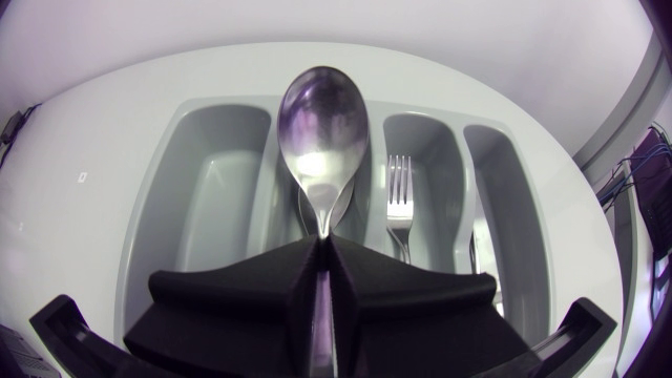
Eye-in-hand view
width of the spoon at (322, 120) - 34 mm
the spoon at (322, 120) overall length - 72 mm
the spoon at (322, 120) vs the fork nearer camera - the spoon
